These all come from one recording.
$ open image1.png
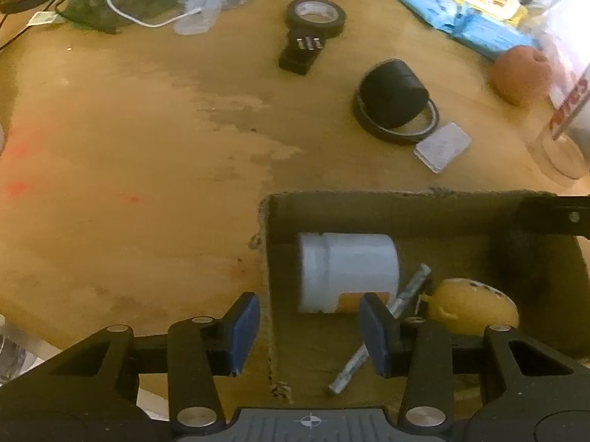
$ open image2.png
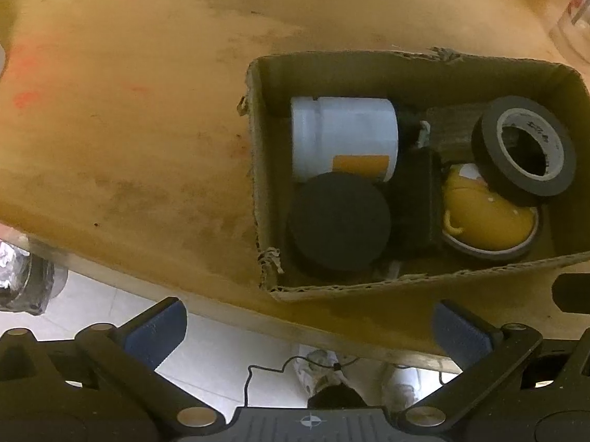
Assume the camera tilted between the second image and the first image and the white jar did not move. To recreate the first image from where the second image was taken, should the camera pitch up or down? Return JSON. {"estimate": "up"}
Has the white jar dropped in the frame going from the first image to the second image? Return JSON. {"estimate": "no"}
